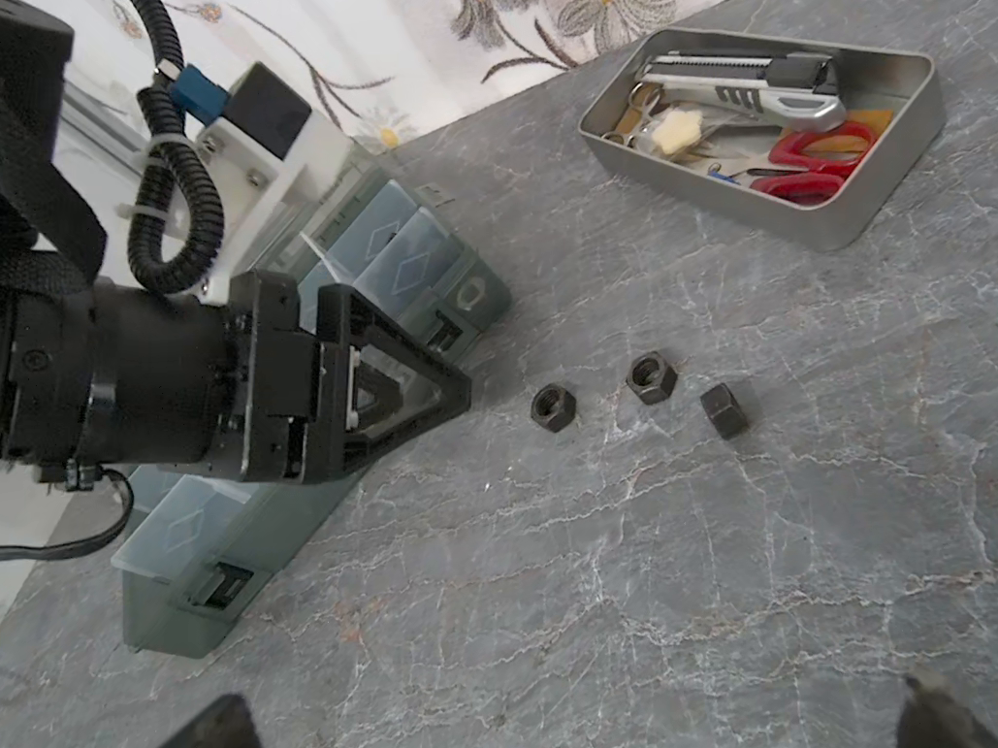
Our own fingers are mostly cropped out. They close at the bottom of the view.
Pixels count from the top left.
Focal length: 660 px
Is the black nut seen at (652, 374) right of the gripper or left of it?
From what I can see, right.
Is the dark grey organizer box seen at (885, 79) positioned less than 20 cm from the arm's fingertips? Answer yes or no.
No
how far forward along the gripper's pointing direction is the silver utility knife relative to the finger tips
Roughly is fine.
Approx. 30 cm.
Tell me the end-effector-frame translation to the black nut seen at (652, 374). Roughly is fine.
In the end effector's frame, the offset from the fingertips to the black nut seen at (652, 374) is 4 cm right, 6 cm down and 22 cm forward.
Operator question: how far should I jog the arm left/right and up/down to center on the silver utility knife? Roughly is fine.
11 cm right and 5 cm up in the gripper's frame.
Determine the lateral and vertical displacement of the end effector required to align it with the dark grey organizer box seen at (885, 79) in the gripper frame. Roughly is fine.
To center the dark grey organizer box seen at (885, 79) on the tool axis, the gripper moves 15 cm right and 6 cm up.
